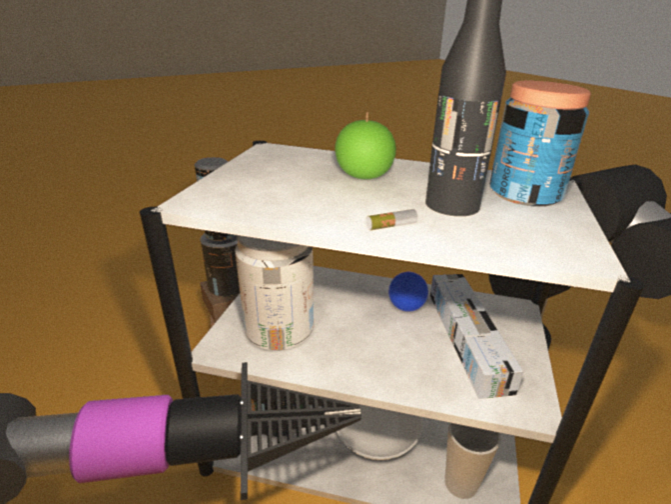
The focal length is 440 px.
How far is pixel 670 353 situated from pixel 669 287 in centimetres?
42.2

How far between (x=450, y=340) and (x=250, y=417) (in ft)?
0.91

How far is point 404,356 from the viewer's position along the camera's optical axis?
54.7 centimetres

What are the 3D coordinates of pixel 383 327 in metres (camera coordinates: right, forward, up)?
(0.067, 0.595, -0.103)

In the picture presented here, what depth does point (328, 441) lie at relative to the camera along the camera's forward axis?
0.67 m

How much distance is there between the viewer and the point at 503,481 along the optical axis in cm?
60.5

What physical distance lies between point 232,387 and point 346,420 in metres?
0.39

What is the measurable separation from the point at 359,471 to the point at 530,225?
0.42 m

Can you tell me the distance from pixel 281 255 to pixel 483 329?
0.865ft

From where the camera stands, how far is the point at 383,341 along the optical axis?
571 millimetres

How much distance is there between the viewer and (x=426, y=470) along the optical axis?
623mm

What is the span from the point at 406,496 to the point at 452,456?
0.313 ft

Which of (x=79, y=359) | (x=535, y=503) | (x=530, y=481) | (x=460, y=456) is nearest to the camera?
(x=535, y=503)

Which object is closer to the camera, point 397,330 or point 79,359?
point 397,330

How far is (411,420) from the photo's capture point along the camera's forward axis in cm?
67.7

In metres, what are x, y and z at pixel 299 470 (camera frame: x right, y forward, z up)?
(-0.050, 0.630, -0.310)

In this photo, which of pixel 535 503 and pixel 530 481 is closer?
pixel 535 503

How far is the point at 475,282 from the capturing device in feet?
3.49

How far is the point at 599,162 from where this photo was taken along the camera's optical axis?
192.6cm

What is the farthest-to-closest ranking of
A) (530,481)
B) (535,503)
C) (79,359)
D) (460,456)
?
(79,359) → (530,481) → (460,456) → (535,503)

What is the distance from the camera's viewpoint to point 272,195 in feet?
1.58

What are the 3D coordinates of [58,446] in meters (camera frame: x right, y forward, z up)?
(-0.223, 0.380, -0.158)

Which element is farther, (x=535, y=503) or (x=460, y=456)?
(x=460, y=456)
